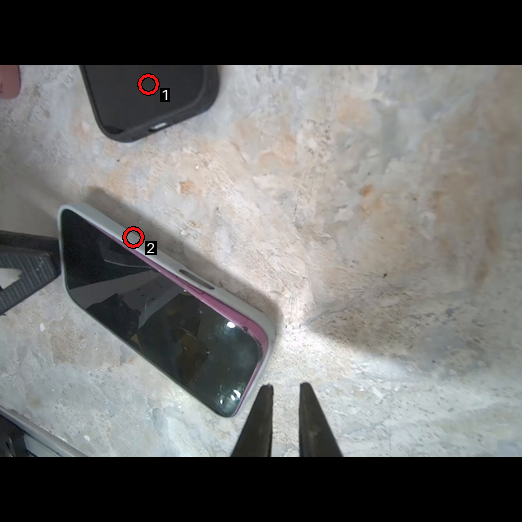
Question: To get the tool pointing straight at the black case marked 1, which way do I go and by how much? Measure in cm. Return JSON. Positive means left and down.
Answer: {"left_cm": 6.1, "down_cm": -10.9}

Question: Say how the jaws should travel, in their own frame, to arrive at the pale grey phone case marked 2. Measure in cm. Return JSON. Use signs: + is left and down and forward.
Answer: {"left_cm": 8.3, "down_cm": -4.1, "forward_cm": 6.5}

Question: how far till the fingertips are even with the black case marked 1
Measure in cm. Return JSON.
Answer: {"answer_cm": 7.3}

